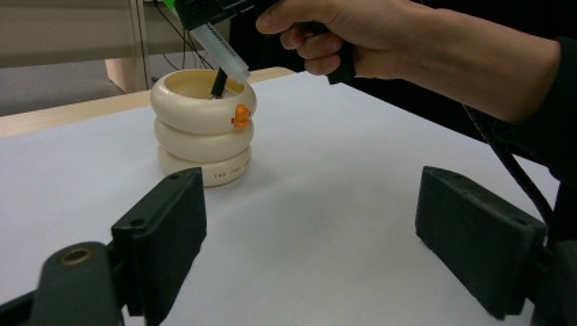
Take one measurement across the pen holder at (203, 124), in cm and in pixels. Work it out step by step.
True size ≈ 9.6 cm
Edge pixels: (154, 123), (252, 131)
Apparent size = √((252 − 154)² + (131 − 123)²) = 98 px
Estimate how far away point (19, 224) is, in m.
0.244
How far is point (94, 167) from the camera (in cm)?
31.4
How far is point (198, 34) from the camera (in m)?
0.257
